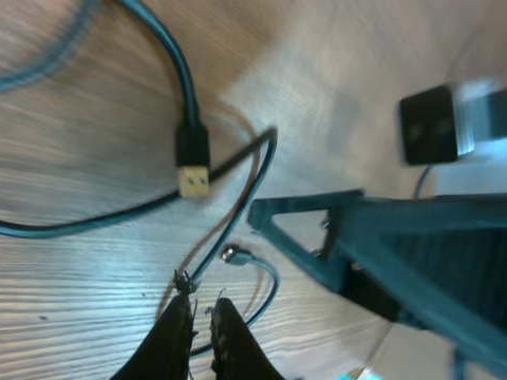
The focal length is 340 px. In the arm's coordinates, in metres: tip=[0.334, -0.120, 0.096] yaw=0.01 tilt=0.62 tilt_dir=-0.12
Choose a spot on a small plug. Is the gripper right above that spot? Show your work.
Small plug: at (192, 152)
Where the gripper would land: (78, 166)
Gap right in the image ≈ 0.060 m
Gap up in the image ≈ -0.003 m
Image right, in the arm's axes = (cos(yaw), sin(yaw)) = (cos(0.01), sin(0.01)) = (1.000, 0.010)
Image up, in the arm's axes = (-sin(yaw), cos(yaw)) = (-0.010, 1.000)
Move = gap right × image right + gap up × image up = 0.060 × (1.000, 0.010) + (-0.003) × (-0.010, 1.000) = (0.060, -0.002) m
Goal = tip + move = (0.334, -0.120) + (0.060, -0.002) = (0.394, -0.122) m
Distance to move = √(0.060² + (-0.002)²) = 0.060 m
Lined up (within 0.02 m)? 0.060 ≥ 0.02, so no
